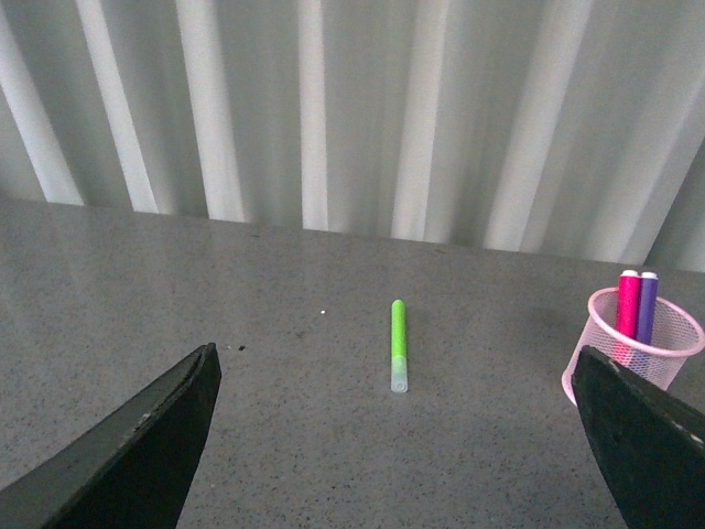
Tell me which way, left or right, the TCP should go for the pink pen at pixel (x=628, y=297). Right.
In gripper-forward terms, how far away is the pink pen at pixel (x=628, y=297) from the tips? 24.0 cm.
